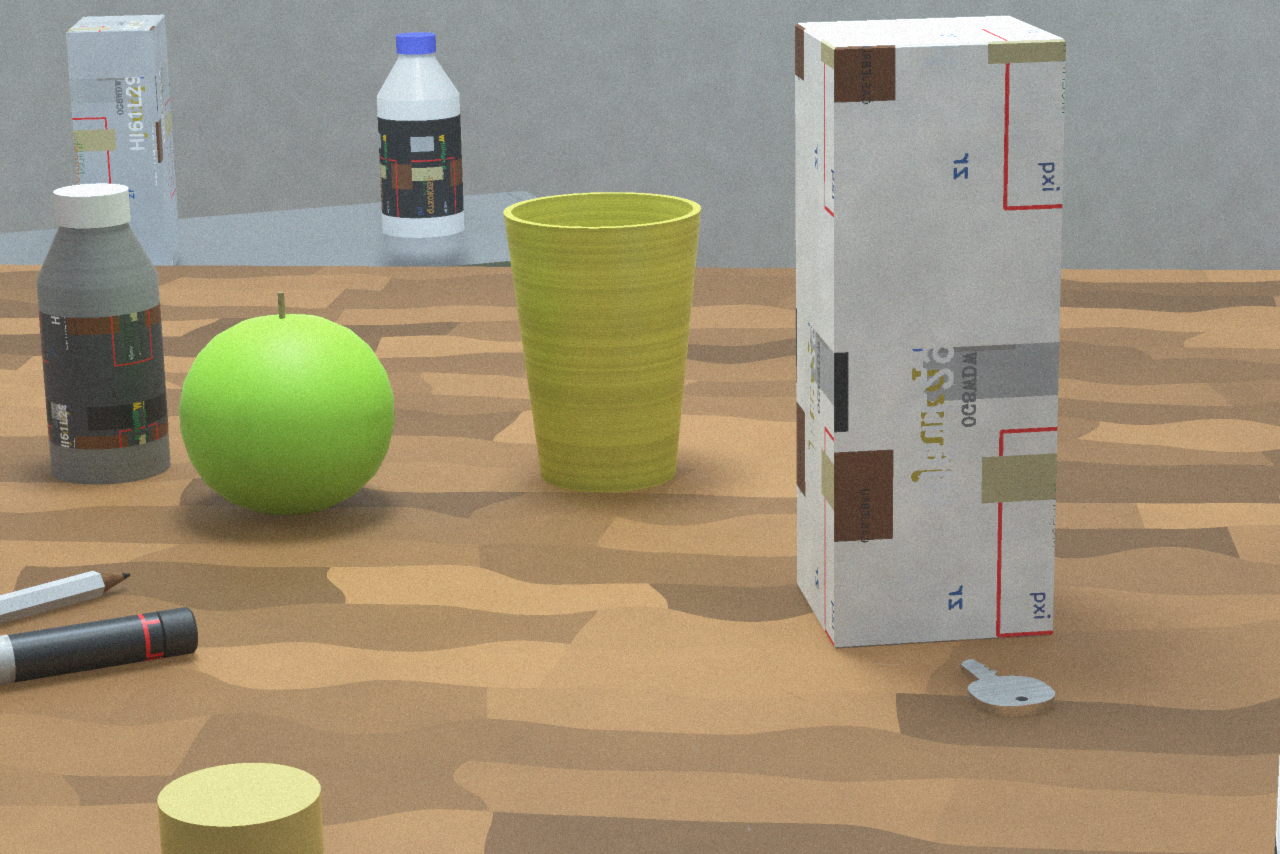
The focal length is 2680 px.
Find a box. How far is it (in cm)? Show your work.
Position in the image: (928, 326)
Edges: (930, 19), (930, 642)
Size in the image = 642 - 19 = 623 px
Actual size ≈ 20.6 cm
Depth = focal length × actual size / size in the image = 2680 × 20.6 / 623 = 88.6 cm
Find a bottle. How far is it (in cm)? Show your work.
Position in the image: (101, 343)
Edges: (89, 184), (112, 483)
Size in the image = √((112 - 89)² + (483 - 184)²) = 300 px
Actual size ≈ 12.2 cm
Depth = focal length × actual size / size in the image = 2680 × 12.2 / 300 = 109.0 cm
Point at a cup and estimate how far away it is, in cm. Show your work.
Position in the image: (605, 332)
Edges: (602, 192), (602, 491)
Size in the image = 491 - 192 = 299 px
Actual size ≈ 12.8 cm
Depth = focal length × actual size / size in the image = 2680 × 12.8 / 299 = 114.7 cm
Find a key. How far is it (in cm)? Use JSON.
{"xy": [1006, 692], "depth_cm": 83.8}
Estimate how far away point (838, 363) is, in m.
0.864
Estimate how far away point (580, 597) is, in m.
0.946
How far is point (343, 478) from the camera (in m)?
1.027
